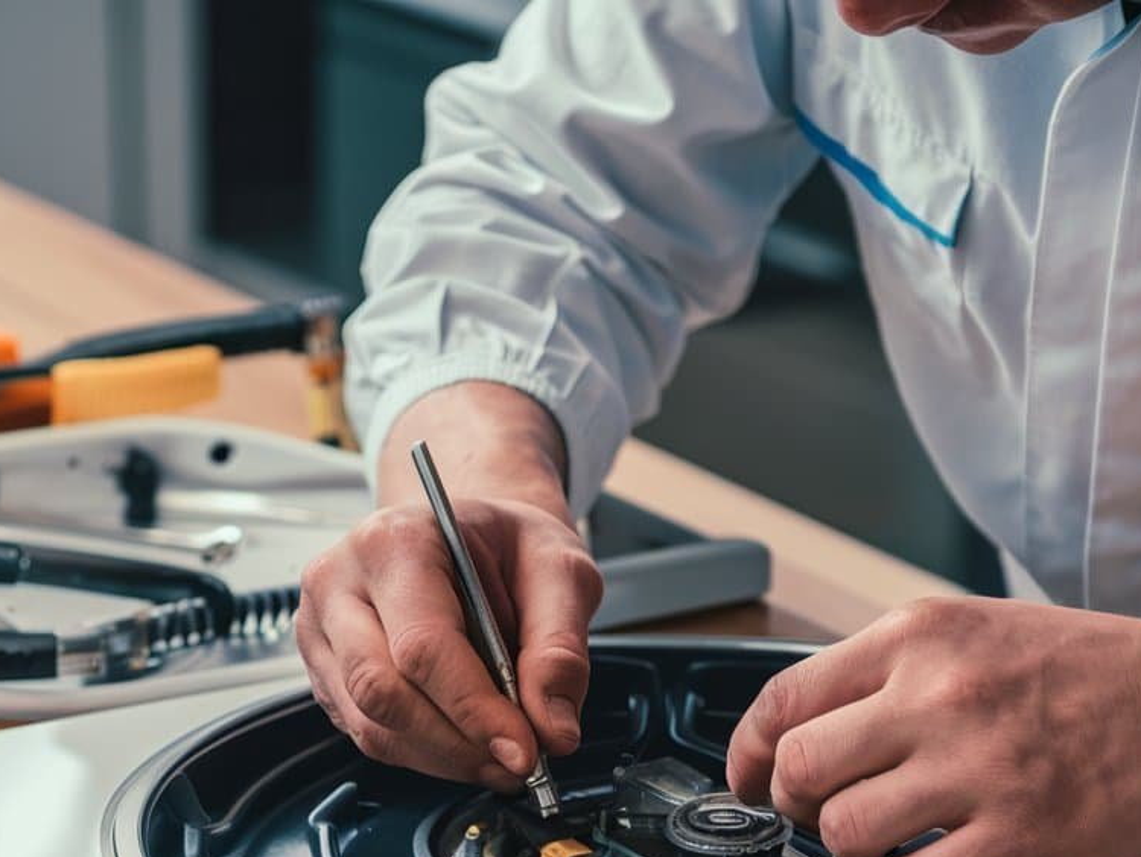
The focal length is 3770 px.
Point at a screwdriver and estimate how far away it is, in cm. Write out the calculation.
Pixel: (479, 618)
Endpoints: (417, 440), (556, 815)
Span in the image = √((556 - 417)² + (815 - 440)²) = 400 px
Physical span ≈ 11.5 cm
Distance = focal length · physical span / span in the image = 3770 · 11.5 / 400 = 108.4 cm
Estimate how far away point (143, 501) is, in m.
1.38
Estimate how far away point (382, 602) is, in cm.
109.7
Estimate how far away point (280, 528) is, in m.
1.37
